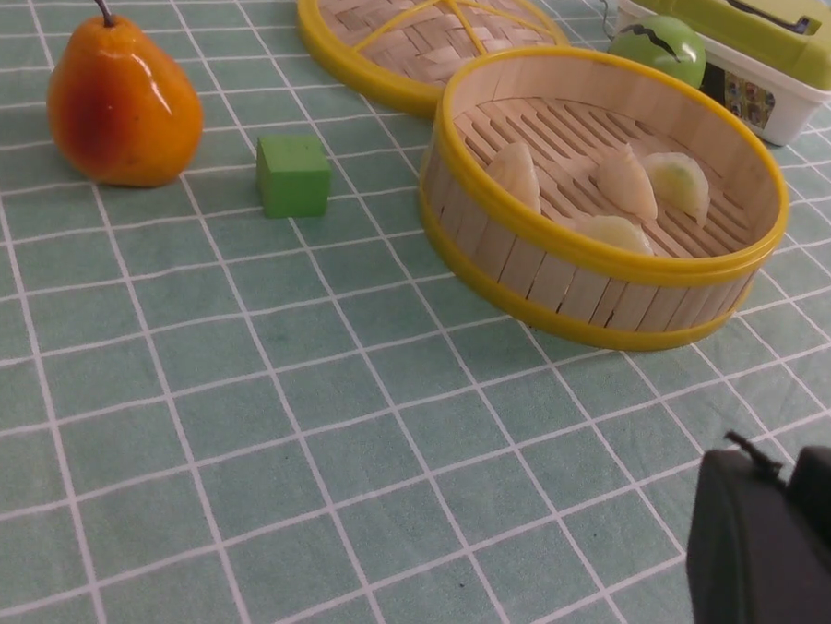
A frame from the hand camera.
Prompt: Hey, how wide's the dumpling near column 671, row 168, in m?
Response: 0.034

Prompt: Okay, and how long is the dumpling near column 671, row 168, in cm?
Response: 5.2

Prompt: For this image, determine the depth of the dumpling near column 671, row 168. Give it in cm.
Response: 54.4

